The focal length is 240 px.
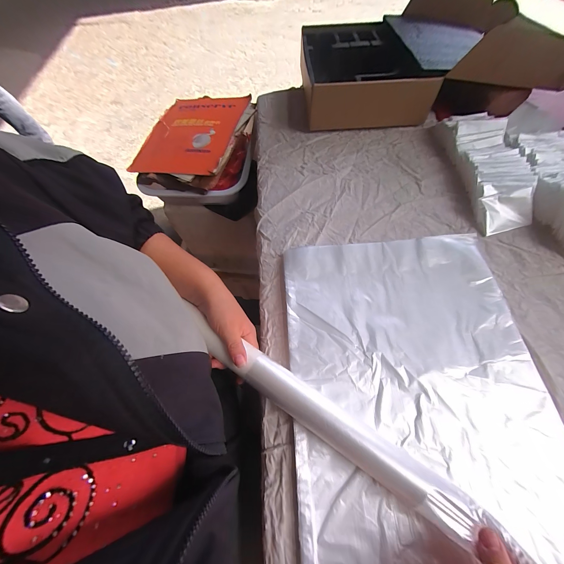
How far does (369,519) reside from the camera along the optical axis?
254 millimetres

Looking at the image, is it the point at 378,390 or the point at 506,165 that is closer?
the point at 378,390

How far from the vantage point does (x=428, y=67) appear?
479mm

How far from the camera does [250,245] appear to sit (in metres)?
0.79

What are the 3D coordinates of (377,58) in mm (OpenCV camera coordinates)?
(246, -580, 625)

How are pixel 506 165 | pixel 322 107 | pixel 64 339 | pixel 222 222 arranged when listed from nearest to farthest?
pixel 64 339 → pixel 506 165 → pixel 322 107 → pixel 222 222

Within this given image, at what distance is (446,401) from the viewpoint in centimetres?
29.6

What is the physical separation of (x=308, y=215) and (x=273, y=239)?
8.0 centimetres

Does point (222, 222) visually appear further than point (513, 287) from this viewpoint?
Yes

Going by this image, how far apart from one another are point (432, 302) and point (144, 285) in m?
0.37

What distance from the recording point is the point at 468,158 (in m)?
0.44

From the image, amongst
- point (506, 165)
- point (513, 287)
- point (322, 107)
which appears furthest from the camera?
point (322, 107)

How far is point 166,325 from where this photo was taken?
0.21 metres

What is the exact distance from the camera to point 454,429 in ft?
0.93

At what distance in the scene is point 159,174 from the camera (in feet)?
1.86

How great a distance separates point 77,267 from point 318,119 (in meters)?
0.59

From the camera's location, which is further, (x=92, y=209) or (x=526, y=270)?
(x=526, y=270)

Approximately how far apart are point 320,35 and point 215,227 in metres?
0.62

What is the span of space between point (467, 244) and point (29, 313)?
19.74 inches

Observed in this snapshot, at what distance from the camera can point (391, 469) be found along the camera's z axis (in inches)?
9.76

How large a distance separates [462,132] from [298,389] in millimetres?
562

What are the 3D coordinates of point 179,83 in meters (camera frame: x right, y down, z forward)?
(-0.737, -1.426, 1.735)

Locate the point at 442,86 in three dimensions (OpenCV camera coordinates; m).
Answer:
(0.324, -0.395, 0.488)
